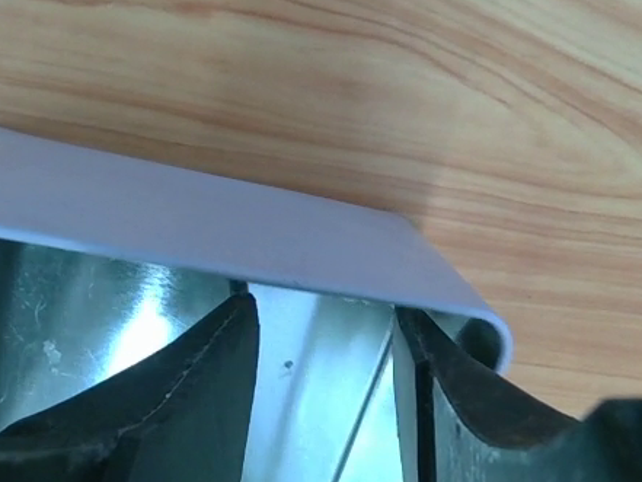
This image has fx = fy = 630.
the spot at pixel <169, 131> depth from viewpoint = 14cm
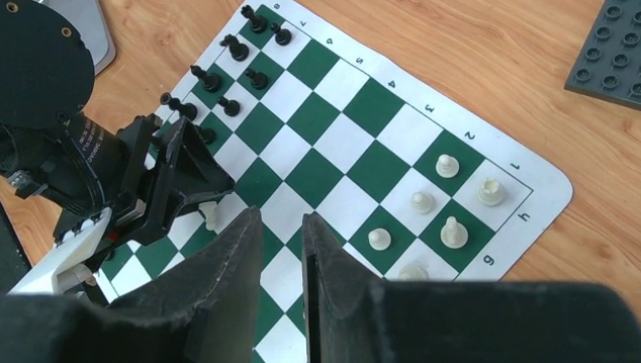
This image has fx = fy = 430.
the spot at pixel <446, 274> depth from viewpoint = 30cm
